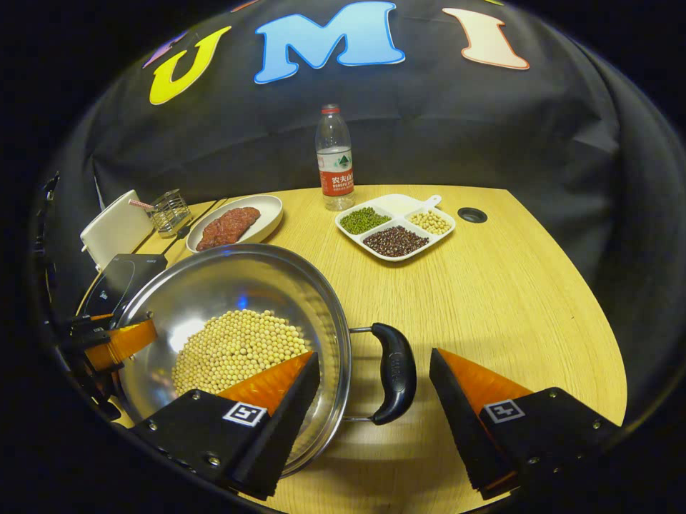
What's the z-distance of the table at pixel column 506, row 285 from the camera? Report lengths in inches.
about 8.8in
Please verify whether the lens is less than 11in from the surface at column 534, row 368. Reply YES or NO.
YES
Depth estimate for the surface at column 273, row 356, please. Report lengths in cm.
about 19.5cm
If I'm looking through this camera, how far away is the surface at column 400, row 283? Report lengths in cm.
about 26.0cm
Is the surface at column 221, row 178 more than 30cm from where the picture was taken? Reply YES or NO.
YES
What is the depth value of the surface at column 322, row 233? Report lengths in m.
about 0.376m
